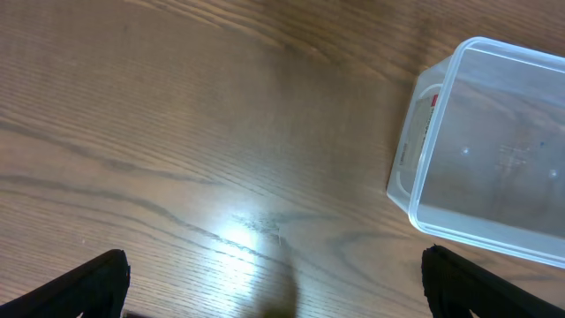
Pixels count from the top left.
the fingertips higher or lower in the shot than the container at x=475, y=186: lower
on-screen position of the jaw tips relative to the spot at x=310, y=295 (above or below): above
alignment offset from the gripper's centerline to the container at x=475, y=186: 24.4 centimetres to the right, 11.9 centimetres down
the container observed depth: 36.4 centimetres
